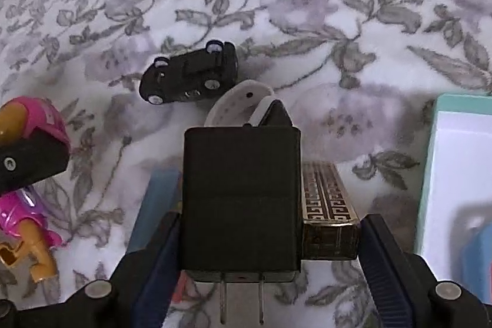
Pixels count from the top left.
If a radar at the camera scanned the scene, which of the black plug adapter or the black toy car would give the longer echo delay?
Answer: the black toy car
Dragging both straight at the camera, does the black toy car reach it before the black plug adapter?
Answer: no
